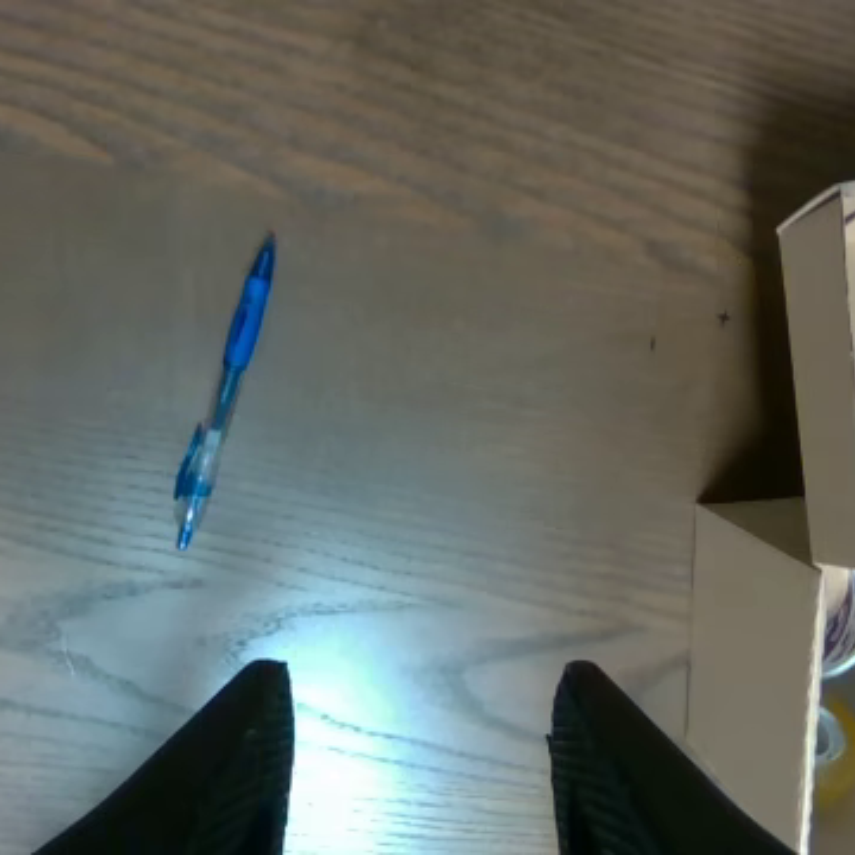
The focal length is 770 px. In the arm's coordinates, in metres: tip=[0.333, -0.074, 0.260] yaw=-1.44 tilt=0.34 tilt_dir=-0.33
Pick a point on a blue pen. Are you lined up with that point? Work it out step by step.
Blue pen: at (203, 459)
Where the gripper would land: (322, 412)
Offset right in the picture ≈ -0.054 m
Offset up in the picture ≈ -0.021 m
Picture right, in the arm's axes = (cos(yaw), sin(yaw)) = (cos(-1.44), sin(-1.44)) = (0.130, -0.991)
Picture up, in the arm's axes = (-sin(yaw), cos(yaw)) = (0.991, 0.130)
Move = offset right · picture right + offset up · picture up = -0.054 · (0.130, -0.991) + (-0.021) · (0.991, 0.130) = (-0.028, 0.051) m
New position = tip + move = (0.333, -0.074) + (-0.028, 0.051) = (0.305, -0.023) m
Length of the move = √((-0.028)² + 0.051²) = 0.058 m
Lined up (within 0.02 m)? 0.058 ≥ 0.02, so no
